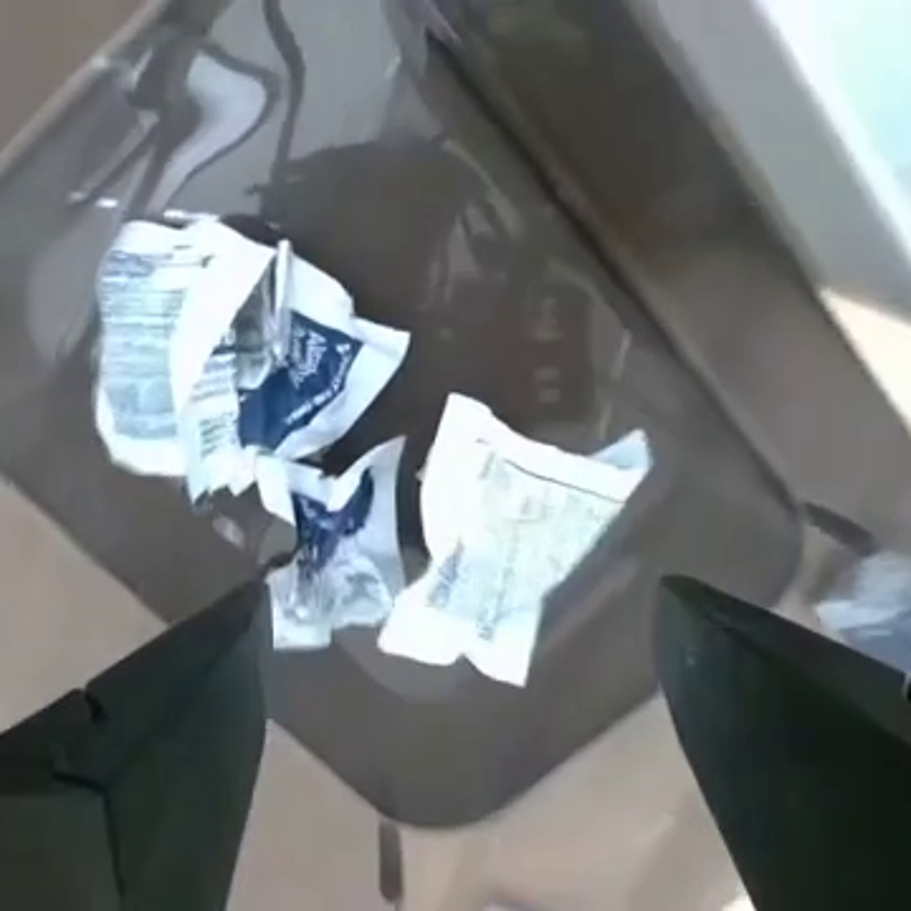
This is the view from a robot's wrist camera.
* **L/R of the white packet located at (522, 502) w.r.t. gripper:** right
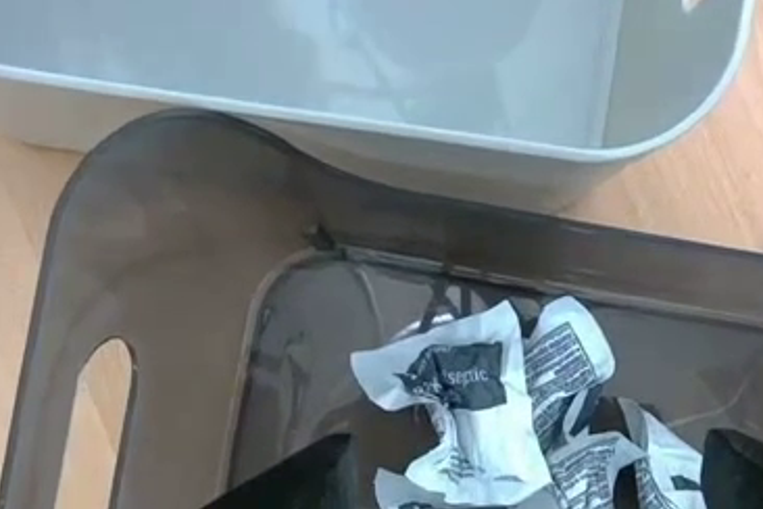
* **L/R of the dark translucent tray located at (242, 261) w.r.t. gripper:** left
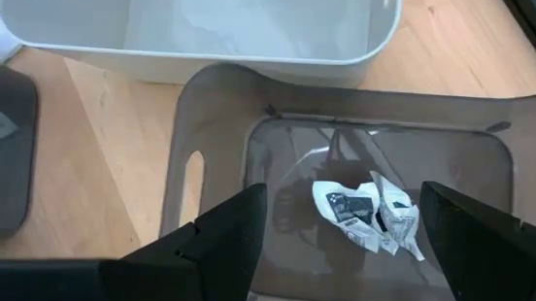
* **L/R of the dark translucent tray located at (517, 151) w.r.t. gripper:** right
